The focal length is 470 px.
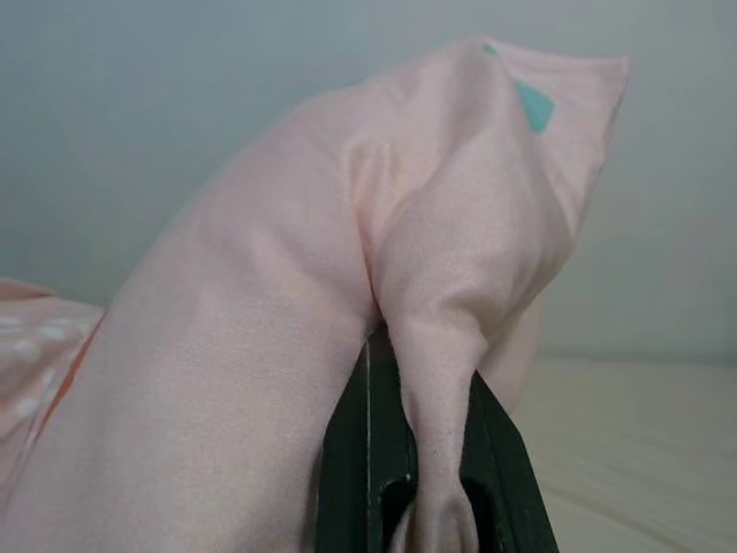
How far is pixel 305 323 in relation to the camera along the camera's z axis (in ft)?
0.326

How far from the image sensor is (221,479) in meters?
0.077

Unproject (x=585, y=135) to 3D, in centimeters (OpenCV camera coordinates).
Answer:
(7.5, -4.8, 16.5)

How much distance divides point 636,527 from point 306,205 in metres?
0.549

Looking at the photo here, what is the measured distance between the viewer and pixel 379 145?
126 mm

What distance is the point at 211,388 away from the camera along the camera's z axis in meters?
0.087

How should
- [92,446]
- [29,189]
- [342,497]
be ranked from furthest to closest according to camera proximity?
[29,189], [92,446], [342,497]

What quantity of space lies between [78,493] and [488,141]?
0.373ft

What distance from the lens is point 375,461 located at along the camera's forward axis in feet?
0.219

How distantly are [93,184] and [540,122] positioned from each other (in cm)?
94.0

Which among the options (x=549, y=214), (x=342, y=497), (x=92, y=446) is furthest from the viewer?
(x=549, y=214)

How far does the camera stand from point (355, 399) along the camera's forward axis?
0.081m

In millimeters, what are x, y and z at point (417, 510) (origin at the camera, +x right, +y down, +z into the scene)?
(7, 33, 66)

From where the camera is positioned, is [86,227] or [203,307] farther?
[86,227]

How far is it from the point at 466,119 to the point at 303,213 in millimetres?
53

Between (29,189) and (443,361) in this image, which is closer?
(443,361)

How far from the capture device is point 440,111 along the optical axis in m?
0.138

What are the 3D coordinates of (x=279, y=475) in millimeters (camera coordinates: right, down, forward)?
(-15, 34, 79)

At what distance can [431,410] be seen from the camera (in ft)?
0.237

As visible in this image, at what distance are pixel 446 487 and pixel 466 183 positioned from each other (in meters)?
0.068

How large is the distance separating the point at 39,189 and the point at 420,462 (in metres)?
1.059

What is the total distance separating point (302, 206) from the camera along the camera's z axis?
114 millimetres

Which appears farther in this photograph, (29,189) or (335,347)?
(29,189)
